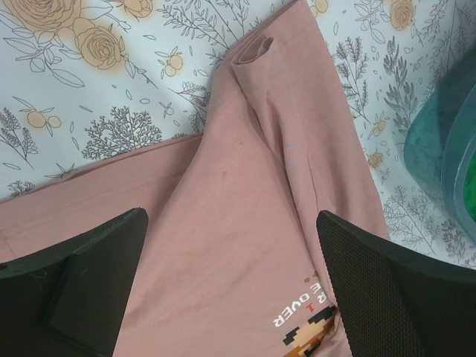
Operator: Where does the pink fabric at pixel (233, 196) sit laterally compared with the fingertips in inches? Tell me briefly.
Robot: 0.1 in to the right, roughly.
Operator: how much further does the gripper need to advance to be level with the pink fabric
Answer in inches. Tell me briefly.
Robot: I'd say 3.3 in.
